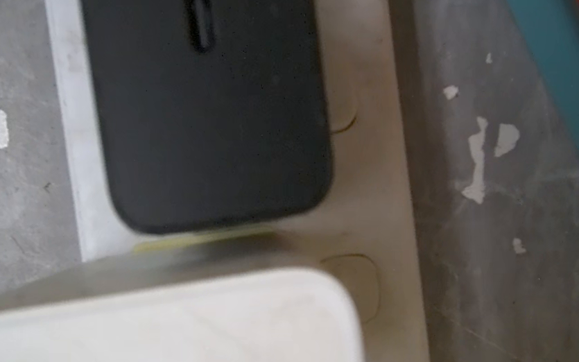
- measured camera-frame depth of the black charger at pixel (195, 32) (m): 0.06
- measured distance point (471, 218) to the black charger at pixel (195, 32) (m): 0.11
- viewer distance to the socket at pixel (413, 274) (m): 0.11
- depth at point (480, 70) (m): 0.15
